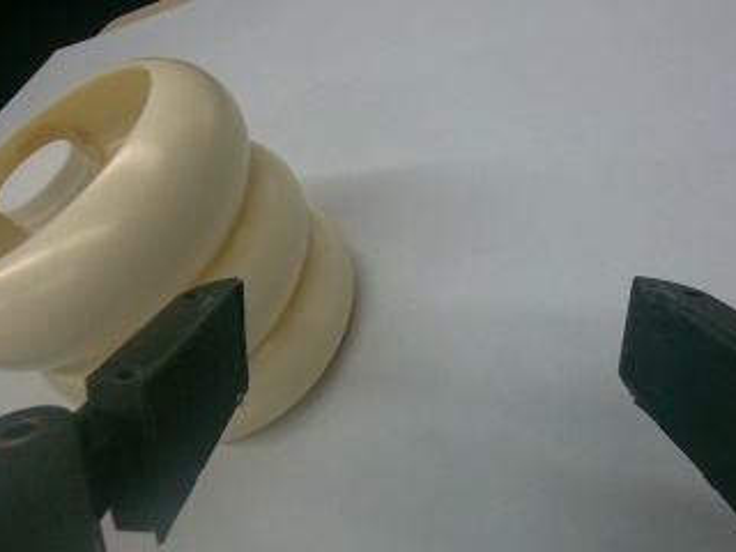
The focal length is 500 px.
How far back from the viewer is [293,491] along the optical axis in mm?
163

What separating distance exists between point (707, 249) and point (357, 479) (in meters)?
0.126

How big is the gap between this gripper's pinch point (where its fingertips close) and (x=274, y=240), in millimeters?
56

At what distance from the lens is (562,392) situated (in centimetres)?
14.1

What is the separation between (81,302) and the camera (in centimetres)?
11.4

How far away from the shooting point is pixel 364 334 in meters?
0.185

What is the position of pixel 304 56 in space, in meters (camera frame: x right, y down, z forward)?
(-0.042, -0.145, 0.331)

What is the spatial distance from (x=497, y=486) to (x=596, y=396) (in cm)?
3.7

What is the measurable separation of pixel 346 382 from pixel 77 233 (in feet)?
0.320

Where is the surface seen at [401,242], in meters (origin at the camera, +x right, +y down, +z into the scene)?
(0.014, -0.013, 0.201)

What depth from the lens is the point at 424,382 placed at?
0.163 m

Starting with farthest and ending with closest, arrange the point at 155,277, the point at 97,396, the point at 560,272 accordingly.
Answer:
1. the point at 560,272
2. the point at 155,277
3. the point at 97,396

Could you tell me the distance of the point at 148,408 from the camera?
0.064 metres

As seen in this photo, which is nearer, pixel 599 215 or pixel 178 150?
pixel 178 150

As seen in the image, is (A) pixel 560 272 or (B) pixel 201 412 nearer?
(B) pixel 201 412

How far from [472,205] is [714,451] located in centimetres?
13.6

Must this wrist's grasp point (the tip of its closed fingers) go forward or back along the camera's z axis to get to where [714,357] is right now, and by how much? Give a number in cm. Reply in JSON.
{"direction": "back", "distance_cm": 4.4}

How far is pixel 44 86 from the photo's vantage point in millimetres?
582

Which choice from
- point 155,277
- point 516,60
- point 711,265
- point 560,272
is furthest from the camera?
point 516,60

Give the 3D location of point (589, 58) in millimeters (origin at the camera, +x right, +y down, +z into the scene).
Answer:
(95, -93, 209)

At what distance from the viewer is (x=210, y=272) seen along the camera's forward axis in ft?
0.444

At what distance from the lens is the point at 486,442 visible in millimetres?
144

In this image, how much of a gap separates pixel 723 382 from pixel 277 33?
0.382 m

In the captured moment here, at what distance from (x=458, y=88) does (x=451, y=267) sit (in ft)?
0.341

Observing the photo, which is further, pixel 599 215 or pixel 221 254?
pixel 599 215

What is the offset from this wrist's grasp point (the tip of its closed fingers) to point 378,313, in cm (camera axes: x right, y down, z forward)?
(-0.9, 0.8, 7.5)

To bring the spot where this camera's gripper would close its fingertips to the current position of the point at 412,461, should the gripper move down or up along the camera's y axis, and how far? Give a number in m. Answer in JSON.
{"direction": "down", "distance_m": 0.050}
